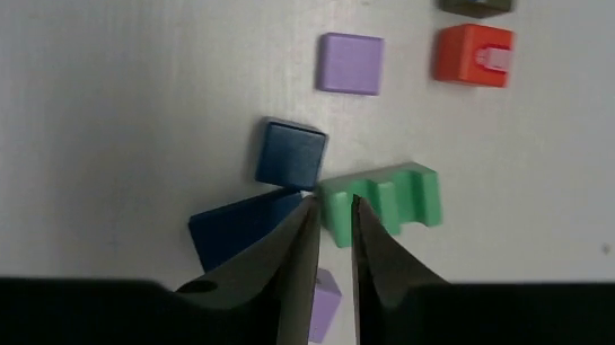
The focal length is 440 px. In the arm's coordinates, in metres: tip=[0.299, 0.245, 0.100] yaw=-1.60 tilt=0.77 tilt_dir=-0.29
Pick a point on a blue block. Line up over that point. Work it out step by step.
Blue block: pixel (291, 152)
Where the gripper would land: (305, 172)
Gap right in the image ≈ -0.007 m
Gap up in the image ≈ 0.010 m
Image right, in the arm's axes = (cos(yaw), sin(yaw)) = (cos(-1.60), sin(-1.60)) = (-0.029, -1.000)
Image up, in the arm's axes = (-sin(yaw), cos(yaw)) = (1.000, -0.029)
Move = gap right * image right + gap up * image up = -0.007 * (-0.029, -1.000) + 0.010 * (1.000, -0.029) = (0.010, 0.007) m
Target = tip + move = (0.299, 0.245) + (0.010, 0.007) = (0.309, 0.252) m
Distance to move = sqrt(0.010^2 + 0.007^2) = 0.012 m
Lined up to begin with (within 0.02 m)? 0.012 < 0.02, so yes
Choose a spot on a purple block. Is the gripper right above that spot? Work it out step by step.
Purple block: pixel (351, 59)
Where the gripper would land: (305, 172)
Gap right in the image ≈ 0.025 m
Gap up in the image ≈ 0.055 m
Image right, in the arm's axes = (cos(yaw), sin(yaw)) = (cos(-1.60), sin(-1.60)) = (-0.029, -1.000)
Image up, in the arm's axes = (-sin(yaw), cos(yaw)) = (1.000, -0.029)
Move = gap right * image right + gap up * image up = 0.025 * (-0.029, -1.000) + 0.055 * (1.000, -0.029) = (0.054, -0.027) m
Target = tip + move = (0.299, 0.245) + (0.054, -0.027) = (0.353, 0.218) m
Distance to move = sqrt(0.054^2 + (-0.027)^2) = 0.060 m
Lined up (within 0.02 m)? 0.060 >= 0.02, so no
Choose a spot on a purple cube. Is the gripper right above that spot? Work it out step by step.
Purple cube: pixel (326, 295)
Where the gripper would land: (305, 172)
Gap right in the image ≈ 0.010 m
Gap up in the image ≈ -0.066 m
Image right, in the arm's axes = (cos(yaw), sin(yaw)) = (cos(-1.60), sin(-1.60)) = (-0.029, -1.000)
Image up, in the arm's axes = (-sin(yaw), cos(yaw)) = (1.000, -0.029)
Move = gap right * image right + gap up * image up = 0.010 * (-0.029, -1.000) + (-0.066) * (1.000, -0.029) = (-0.066, -0.008) m
Target = tip + move = (0.299, 0.245) + (-0.066, -0.008) = (0.233, 0.237) m
Distance to move = sqrt((-0.066)^2 + (-0.008)^2) = 0.066 m
Lined up (within 0.02 m)? 0.066 >= 0.02, so no
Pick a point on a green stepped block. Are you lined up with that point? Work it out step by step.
Green stepped block: pixel (402, 192)
Where the gripper would land: (305, 172)
Gap right in the image ≈ 0.053 m
Gap up in the image ≈ -0.014 m
Image right, in the arm's axes = (cos(yaw), sin(yaw)) = (cos(-1.60), sin(-1.60)) = (-0.029, -1.000)
Image up, in the arm's axes = (-sin(yaw), cos(yaw)) = (1.000, -0.029)
Move = gap right * image right + gap up * image up = 0.053 * (-0.029, -1.000) + (-0.014) * (1.000, -0.029) = (-0.016, -0.053) m
Target = tip + move = (0.299, 0.245) + (-0.016, -0.053) = (0.283, 0.192) m
Distance to move = sqrt((-0.016)^2 + (-0.053)^2) = 0.055 m
Lined up (within 0.02 m)? 0.055 >= 0.02, so no
